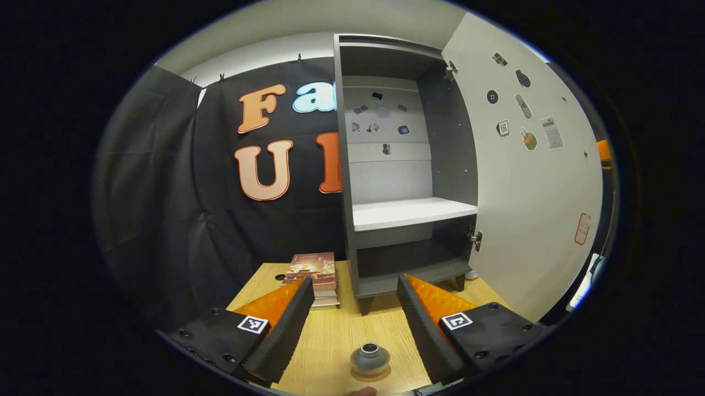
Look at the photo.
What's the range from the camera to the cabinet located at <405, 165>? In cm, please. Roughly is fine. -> 64
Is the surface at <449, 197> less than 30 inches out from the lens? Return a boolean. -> True
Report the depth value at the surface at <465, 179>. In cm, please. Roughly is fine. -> 45
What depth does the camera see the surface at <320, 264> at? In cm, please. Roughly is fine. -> 59
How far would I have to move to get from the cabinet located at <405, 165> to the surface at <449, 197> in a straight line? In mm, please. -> 218
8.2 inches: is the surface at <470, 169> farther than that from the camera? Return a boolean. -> True
